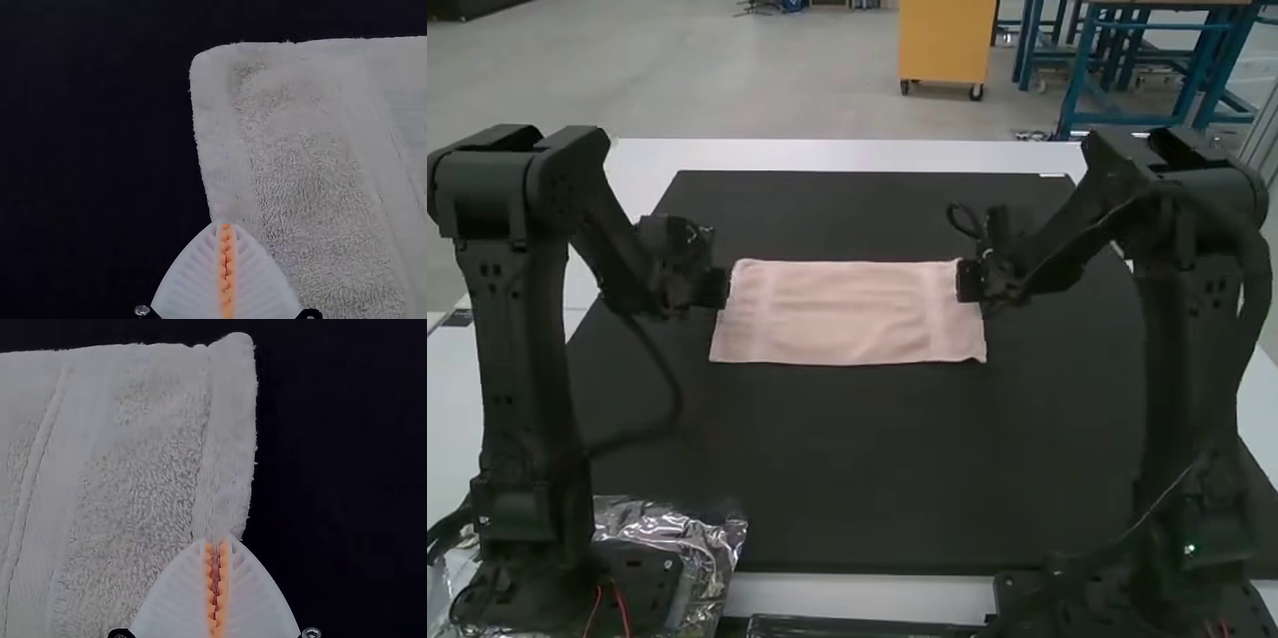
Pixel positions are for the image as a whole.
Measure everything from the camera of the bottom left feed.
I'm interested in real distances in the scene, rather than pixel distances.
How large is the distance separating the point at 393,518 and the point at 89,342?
162 mm

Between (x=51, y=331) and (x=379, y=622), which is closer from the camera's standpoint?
(x=379, y=622)

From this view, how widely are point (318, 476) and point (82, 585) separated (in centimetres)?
9.7

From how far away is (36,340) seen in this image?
190mm

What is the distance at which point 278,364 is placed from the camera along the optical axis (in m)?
0.169

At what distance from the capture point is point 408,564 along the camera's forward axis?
0.430 feet

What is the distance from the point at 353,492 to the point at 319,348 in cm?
7.2

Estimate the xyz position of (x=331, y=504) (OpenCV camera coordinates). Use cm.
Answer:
(4.3, 1.0, 14.3)

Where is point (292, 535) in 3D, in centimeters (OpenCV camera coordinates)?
(2.8, 2.0, 13.9)

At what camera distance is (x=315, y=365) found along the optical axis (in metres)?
0.168

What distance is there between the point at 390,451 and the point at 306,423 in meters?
0.037

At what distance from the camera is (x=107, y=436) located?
160 mm

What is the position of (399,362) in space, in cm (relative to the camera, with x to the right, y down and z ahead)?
(9.0, -5.7, 16.9)

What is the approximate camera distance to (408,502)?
5.54 inches

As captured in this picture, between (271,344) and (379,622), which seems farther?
(271,344)

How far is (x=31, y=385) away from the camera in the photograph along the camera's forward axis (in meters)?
0.176

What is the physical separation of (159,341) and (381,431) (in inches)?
4.26

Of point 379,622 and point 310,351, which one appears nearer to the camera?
point 379,622

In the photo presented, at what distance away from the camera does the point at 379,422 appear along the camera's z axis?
0.155 meters

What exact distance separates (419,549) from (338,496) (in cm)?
4.0

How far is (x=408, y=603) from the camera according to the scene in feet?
0.410
